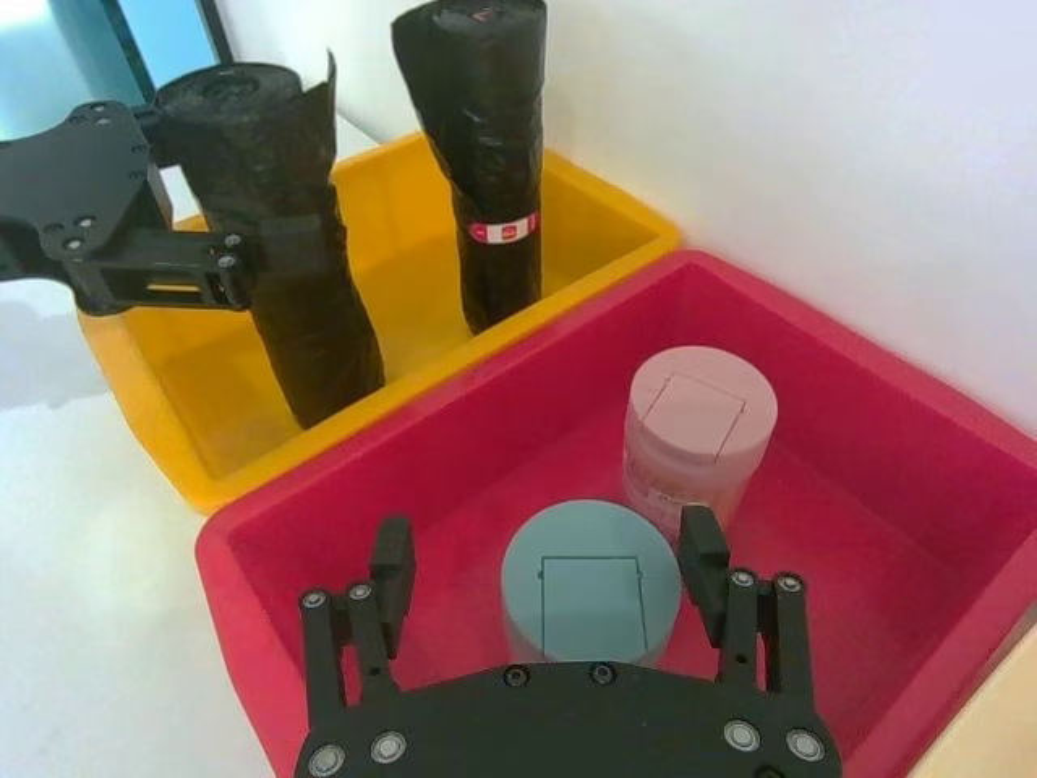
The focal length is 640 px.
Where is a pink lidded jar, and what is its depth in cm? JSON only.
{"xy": [699, 425], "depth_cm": 20.7}
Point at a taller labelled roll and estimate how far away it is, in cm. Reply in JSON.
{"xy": [486, 146], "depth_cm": 25.7}
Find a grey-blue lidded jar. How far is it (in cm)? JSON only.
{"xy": [588, 605], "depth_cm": 16.6}
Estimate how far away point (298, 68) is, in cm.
56.8
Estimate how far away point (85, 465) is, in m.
0.310
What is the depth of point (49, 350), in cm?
36.0
